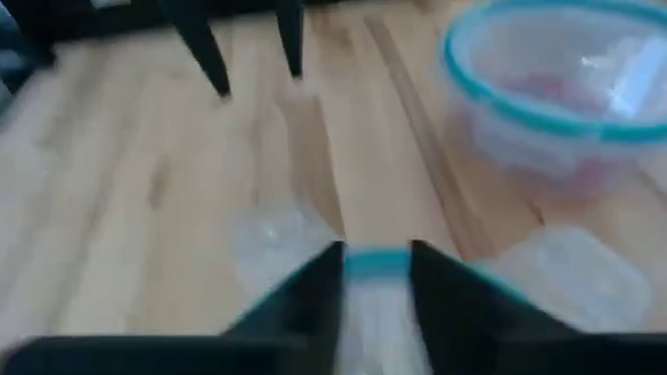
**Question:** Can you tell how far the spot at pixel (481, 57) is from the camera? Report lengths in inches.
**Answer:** 10 inches

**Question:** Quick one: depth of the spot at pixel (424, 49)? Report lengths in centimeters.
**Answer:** 40 centimeters

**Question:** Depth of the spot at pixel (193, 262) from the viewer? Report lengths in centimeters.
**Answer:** 24 centimeters

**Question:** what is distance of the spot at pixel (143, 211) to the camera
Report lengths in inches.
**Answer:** 11 inches

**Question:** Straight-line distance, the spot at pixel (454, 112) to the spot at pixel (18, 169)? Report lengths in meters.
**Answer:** 0.39 meters

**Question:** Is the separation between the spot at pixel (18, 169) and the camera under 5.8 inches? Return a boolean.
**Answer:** False

